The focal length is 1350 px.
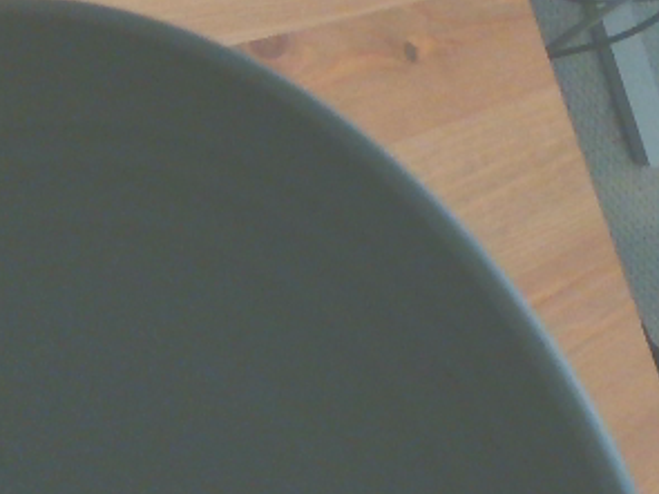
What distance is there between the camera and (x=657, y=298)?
72.04 inches

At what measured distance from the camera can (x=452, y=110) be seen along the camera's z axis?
0.51 m

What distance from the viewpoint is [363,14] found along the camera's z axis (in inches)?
19.06

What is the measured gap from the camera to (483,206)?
0.51 metres

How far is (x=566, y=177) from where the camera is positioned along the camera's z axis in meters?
0.55

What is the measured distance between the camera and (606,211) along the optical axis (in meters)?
1.78

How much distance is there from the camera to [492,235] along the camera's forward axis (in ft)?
1.68

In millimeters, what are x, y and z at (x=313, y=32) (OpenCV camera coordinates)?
(-5, -74, 465)

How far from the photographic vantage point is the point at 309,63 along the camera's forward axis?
460mm

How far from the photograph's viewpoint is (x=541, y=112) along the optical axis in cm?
54.9
